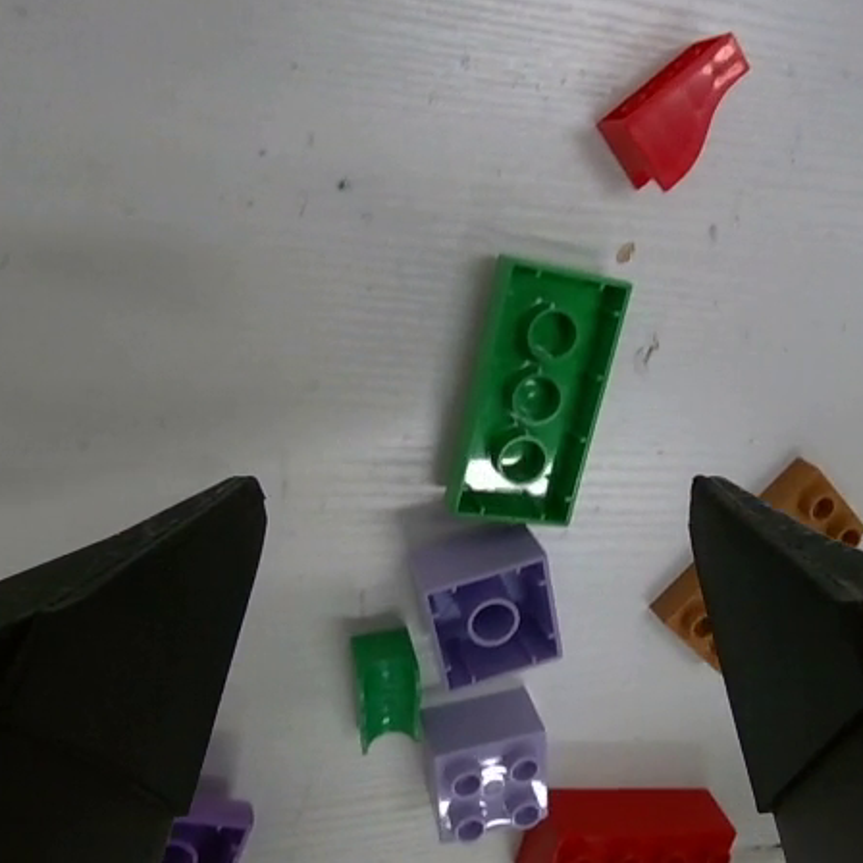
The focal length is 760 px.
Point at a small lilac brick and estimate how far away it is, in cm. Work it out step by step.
Location: (484, 582)
Edge pixels: (470, 534), (509, 671)
Apparent span = sqrt((509 - 470)**2 + (671 - 534)**2) = 142 px
Physical span ~ 3.6 cm
Depth = focal length * physical span / apparent span = 760 * 3.6 / 142 = 19.3 cm
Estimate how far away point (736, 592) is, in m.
0.12
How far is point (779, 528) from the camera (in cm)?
11.0
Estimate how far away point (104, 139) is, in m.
0.15
